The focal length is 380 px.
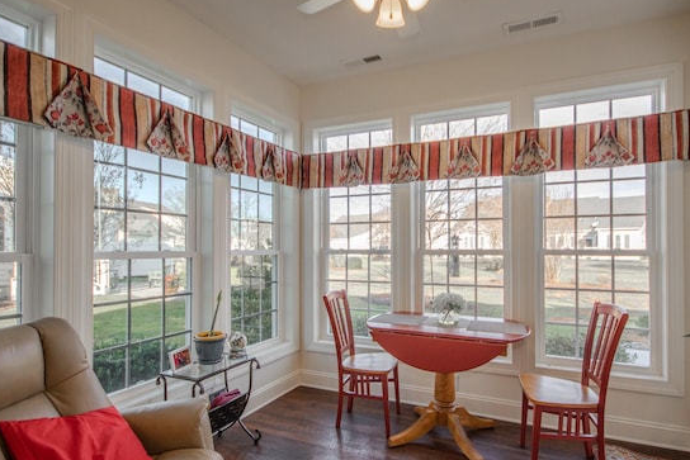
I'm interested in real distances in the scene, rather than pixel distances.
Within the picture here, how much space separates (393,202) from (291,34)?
1481 millimetres

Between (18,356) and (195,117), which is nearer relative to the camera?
(18,356)

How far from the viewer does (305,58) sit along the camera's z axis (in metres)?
3.11

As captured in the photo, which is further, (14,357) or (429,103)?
(429,103)

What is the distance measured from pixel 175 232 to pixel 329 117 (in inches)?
66.5

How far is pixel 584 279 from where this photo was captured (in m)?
2.62

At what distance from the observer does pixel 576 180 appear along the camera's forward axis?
2.66 metres

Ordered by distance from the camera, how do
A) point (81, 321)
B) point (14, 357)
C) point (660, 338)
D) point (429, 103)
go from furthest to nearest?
point (429, 103)
point (660, 338)
point (81, 321)
point (14, 357)

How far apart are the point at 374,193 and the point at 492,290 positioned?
1.28m

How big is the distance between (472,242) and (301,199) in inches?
62.6

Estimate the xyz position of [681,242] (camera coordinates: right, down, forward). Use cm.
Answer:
(216, 8, 230)

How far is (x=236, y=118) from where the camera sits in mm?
3088

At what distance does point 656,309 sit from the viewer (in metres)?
2.43

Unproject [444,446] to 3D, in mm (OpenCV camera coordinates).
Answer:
(633, 1370, 2354)

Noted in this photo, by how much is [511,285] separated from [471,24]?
6.15ft

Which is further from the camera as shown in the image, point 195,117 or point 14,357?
point 195,117

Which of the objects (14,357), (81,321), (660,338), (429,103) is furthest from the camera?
(429,103)

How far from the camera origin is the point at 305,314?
3545mm

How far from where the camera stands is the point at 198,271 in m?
2.72

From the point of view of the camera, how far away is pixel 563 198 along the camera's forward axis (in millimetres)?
2702

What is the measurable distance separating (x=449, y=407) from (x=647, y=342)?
1.41 meters

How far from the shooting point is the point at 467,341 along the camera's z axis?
231cm

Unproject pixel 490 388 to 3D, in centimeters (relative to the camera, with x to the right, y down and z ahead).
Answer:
(110, 119, 279)
